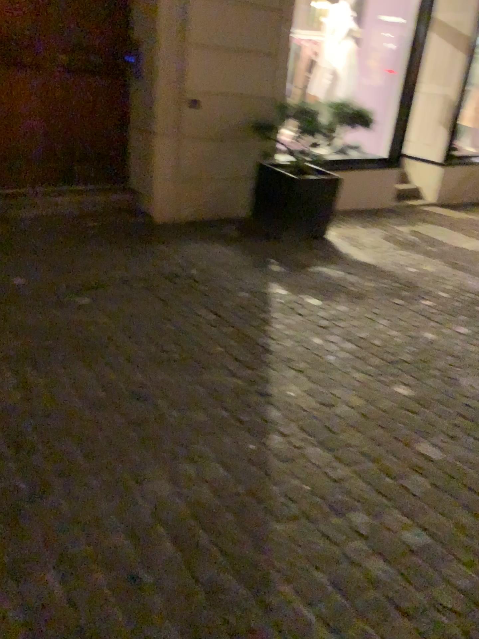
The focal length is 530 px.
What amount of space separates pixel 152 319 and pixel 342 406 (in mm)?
1278

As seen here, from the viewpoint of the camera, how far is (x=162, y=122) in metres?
4.71

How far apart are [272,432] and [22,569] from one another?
104 cm

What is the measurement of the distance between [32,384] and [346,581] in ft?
5.13

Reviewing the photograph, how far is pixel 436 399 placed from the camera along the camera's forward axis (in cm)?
254

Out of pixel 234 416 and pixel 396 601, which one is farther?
pixel 234 416

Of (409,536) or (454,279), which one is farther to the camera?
(454,279)

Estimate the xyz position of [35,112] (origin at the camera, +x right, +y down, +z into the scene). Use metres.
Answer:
(-1.77, -1.74, 4.64)

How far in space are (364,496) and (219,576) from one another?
0.61 metres

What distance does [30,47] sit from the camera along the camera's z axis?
444cm

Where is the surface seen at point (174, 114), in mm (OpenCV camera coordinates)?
(-572, -1769, 4762)

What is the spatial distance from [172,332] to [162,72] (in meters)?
2.67

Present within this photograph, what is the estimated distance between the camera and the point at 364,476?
1952 mm

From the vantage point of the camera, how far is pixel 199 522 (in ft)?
5.52

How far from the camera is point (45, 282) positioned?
3.54m

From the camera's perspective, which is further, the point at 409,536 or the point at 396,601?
the point at 409,536

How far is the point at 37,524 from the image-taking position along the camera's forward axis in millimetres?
1635

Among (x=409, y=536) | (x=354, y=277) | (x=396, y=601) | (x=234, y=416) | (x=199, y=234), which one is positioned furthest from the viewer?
(x=199, y=234)

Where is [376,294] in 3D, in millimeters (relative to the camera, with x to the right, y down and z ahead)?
(1029, -134, 3963)

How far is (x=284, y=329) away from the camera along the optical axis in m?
3.18

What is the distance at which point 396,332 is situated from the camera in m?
3.31

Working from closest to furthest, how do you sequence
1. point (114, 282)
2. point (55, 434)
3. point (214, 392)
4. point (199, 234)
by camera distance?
1. point (55, 434)
2. point (214, 392)
3. point (114, 282)
4. point (199, 234)

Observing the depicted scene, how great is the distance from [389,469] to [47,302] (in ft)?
7.33
